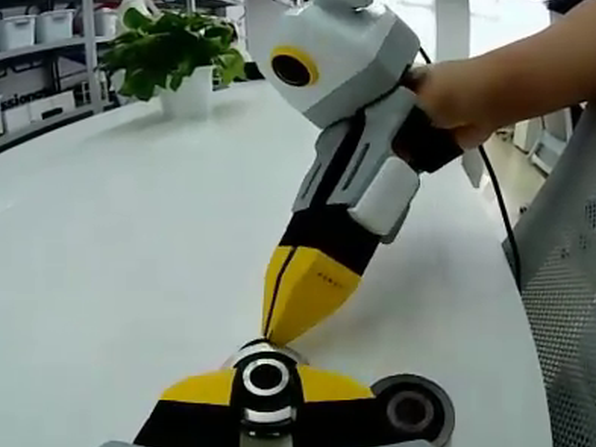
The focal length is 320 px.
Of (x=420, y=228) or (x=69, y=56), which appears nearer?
(x=420, y=228)

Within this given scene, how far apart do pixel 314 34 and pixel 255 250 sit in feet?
0.511

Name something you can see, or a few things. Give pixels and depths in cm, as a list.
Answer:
- wheel (266, 381): 12.6 cm

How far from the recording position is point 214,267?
8.57 inches

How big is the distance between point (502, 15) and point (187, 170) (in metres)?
6.304

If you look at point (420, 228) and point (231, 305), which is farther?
point (420, 228)

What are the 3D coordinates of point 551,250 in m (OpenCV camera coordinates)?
(0.198, 0.021, 0.192)

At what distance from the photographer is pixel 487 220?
10.97 inches

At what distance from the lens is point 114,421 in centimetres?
11.0

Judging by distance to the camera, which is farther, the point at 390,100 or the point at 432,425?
the point at 390,100

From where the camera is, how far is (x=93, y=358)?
5.50 inches

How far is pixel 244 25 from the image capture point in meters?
4.681

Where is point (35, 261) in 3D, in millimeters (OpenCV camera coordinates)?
(-231, 34, 213)

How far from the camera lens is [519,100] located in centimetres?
15.9

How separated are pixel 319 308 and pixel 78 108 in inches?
101.47

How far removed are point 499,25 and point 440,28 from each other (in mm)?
1176

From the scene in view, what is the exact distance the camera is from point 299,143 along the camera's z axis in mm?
491

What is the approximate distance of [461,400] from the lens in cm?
12.3
